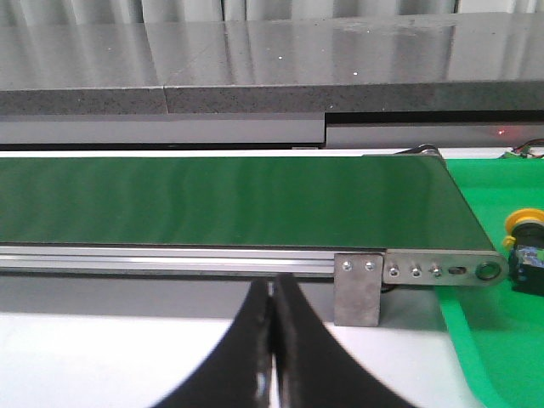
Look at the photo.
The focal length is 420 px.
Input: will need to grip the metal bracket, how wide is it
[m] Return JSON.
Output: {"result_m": 0.033}
